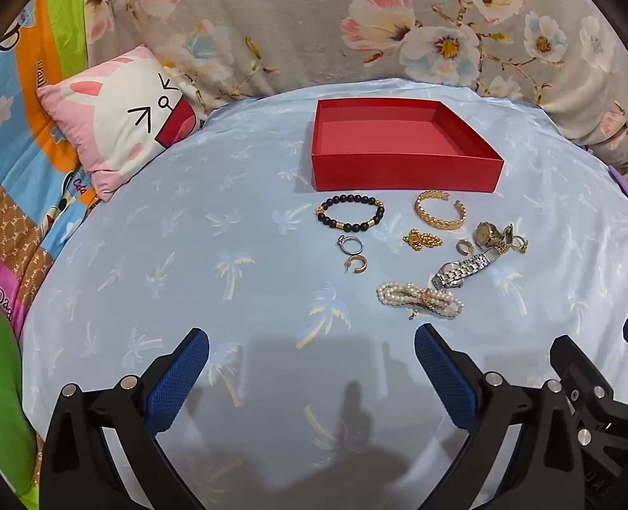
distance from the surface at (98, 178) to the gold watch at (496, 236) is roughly 0.676 m
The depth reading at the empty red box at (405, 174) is 0.265 m.
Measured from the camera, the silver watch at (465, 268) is 0.194 m away.
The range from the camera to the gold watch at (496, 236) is 0.214 m.
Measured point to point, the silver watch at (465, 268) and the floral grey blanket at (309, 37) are 0.591 m apart.
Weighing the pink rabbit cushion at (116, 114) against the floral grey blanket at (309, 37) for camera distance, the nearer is the pink rabbit cushion.
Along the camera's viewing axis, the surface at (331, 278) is 0.213 m out.
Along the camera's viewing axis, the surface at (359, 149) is 0.354 m out.
